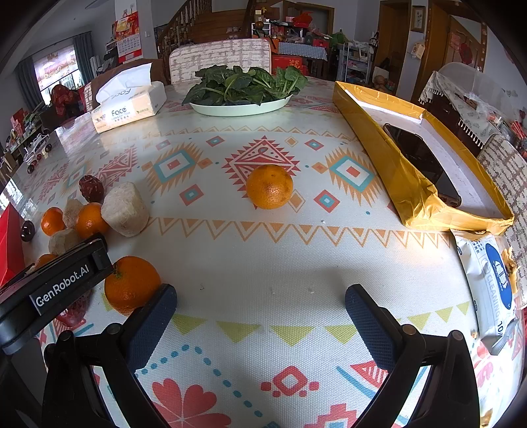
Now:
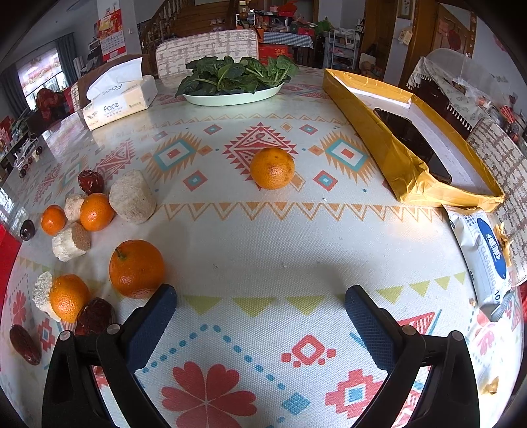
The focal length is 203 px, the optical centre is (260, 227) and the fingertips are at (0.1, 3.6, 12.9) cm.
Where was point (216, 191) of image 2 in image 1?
[211, 207]
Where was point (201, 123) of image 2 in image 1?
[205, 134]
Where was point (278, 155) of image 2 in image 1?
[276, 174]
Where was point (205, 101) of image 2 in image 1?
[211, 111]
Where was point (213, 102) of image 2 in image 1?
[219, 113]
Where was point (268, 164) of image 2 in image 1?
[264, 182]
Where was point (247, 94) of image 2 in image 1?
[254, 106]
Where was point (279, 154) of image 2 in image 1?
[276, 172]
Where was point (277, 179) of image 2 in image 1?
[273, 199]
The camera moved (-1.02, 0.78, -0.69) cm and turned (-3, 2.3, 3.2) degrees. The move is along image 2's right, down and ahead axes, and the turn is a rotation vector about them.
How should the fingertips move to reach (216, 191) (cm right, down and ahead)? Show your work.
Match in image 1: (211, 207)
Lens distortion: small
With the camera's turn undone = (211, 207) rotated by (3, -2.3, -3.2) degrees = (201, 199)
Parallax in x = 201 - 216 = -15 px
Pixels from centre = 201 - 260 = -59 px
Depth = (focal length * move right - pixels from centre * move ahead) / parallax = (203 * (-1.02) - (-59) * (-0.69)) / (-15) = (-207.06 - 40.71) / (-15) = -247.77 / (-15) = 16.5 cm
Right of the camera = (x - centre x) * depth / focal length = (216 - 260) * 16.5 / 203 = -3.6 cm
Down from the camera = (y - centre y) * depth / focal length = (191 - 227) * 16.5 / 203 = -2.9 cm
From the fingertips = (right, down, depth) - fingertips = (-3.6, -2.9, 16.5) - (0.1, 3.6, 12.9) = (-3.7, -6.5, 3.6) cm
Between the fingers? no
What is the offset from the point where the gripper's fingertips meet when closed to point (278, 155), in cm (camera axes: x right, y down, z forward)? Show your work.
Match in image 1: (276, 174)
Lens distortion: too large to triangulate
Depth ~ 13.7 cm
Right of the camera ~ 1.3 cm
Down from the camera ~ -5.1 cm
From the fingertips = (right, down, depth) - fingertips = (1.3, -5.1, 13.7) - (0.1, 3.6, 12.9) = (1.2, -8.7, 0.8) cm
Between the fingers? no
